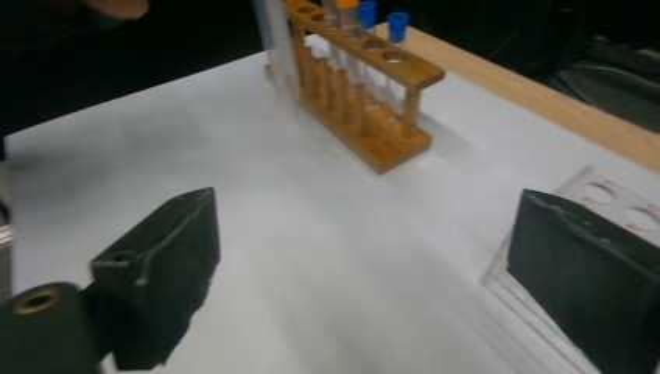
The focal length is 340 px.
**Question:** Between the spot at pixel (435, 176) and the spot at pixel (514, 88), which is nearer the lens?
**Answer:** The spot at pixel (435, 176)

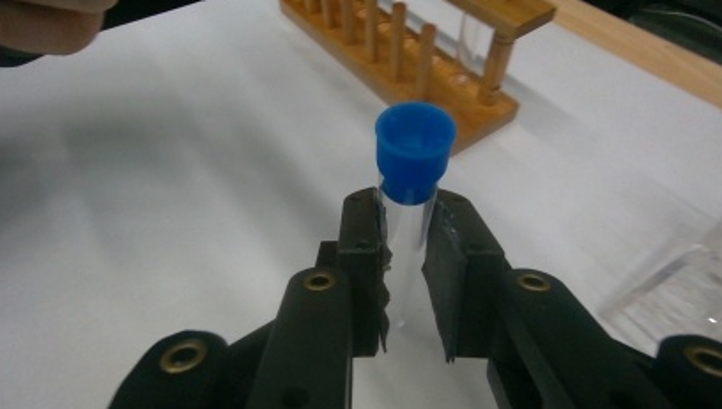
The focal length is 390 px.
**Question:** Between the spot at pixel (370, 200) and the spot at pixel (538, 38), which is nearer the lens?
**Answer:** The spot at pixel (370, 200)

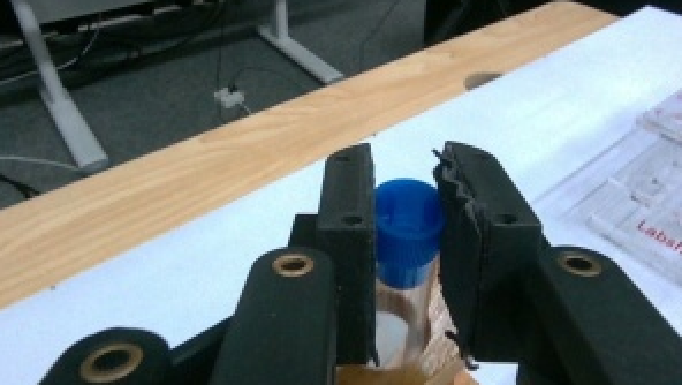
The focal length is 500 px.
**Question:** Between the spot at pixel (222, 298) and the spot at pixel (79, 72), which is nearer the lens?
**Answer:** The spot at pixel (222, 298)

